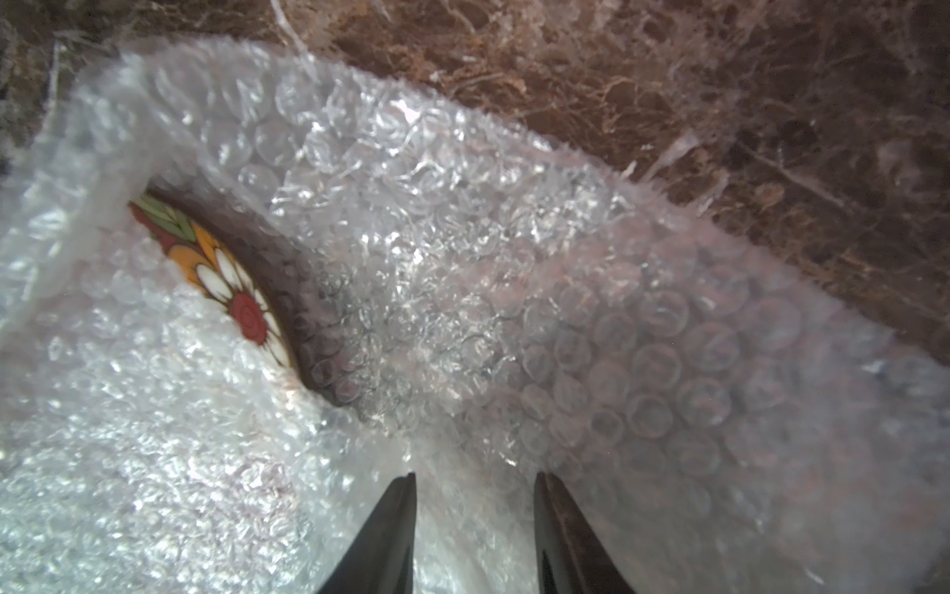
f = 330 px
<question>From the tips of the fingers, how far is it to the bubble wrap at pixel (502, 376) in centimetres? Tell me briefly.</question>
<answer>Around 3.5 cm to the bubble wrap.</answer>
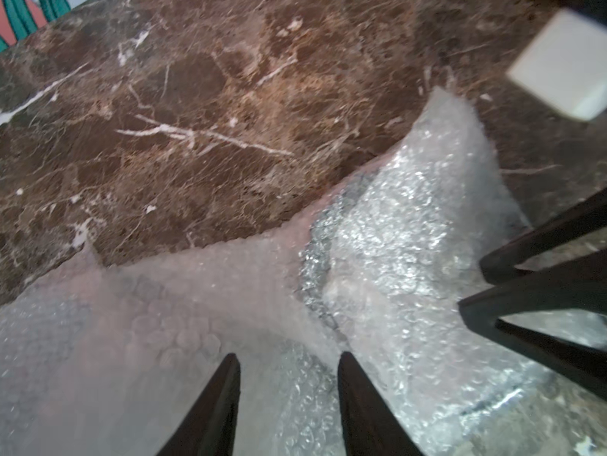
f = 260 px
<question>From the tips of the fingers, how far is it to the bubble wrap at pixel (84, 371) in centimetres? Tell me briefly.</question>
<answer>Around 19.3 cm to the bubble wrap at pixel (84, 371).</answer>
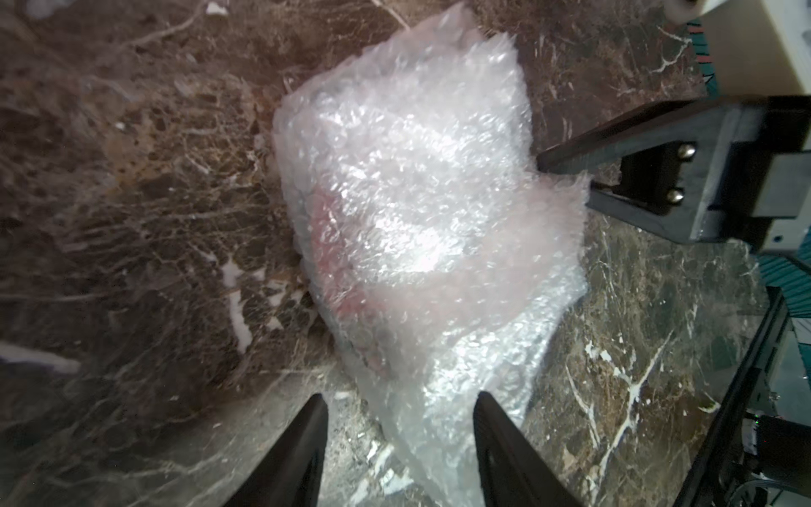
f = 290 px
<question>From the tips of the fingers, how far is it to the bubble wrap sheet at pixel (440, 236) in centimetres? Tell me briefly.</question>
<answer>Around 7.1 cm to the bubble wrap sheet.</answer>
